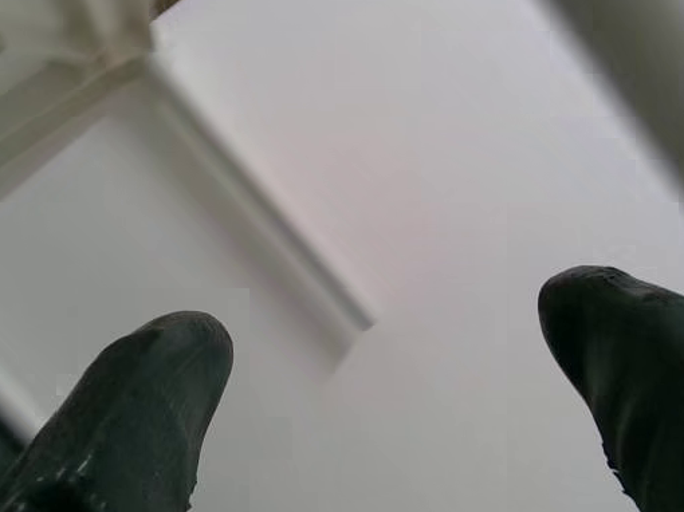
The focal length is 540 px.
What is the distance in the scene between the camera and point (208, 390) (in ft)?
0.297

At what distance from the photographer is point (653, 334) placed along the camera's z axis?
0.243 feet

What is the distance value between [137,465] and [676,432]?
68mm

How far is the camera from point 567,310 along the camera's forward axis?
0.090 meters

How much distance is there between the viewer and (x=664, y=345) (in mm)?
72

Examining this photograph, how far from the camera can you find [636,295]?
8.0cm

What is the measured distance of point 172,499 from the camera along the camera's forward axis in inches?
2.99

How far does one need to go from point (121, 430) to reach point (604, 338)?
0.070m

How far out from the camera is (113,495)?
62 mm

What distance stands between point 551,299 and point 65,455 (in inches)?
3.10

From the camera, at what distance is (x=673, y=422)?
6.8 centimetres

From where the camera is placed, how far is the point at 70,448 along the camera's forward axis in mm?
59

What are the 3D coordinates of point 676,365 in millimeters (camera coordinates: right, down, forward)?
(43, 14, 69)

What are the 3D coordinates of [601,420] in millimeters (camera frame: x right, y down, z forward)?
(41, 26, 86)

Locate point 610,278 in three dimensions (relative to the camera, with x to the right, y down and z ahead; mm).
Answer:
(43, 4, 87)
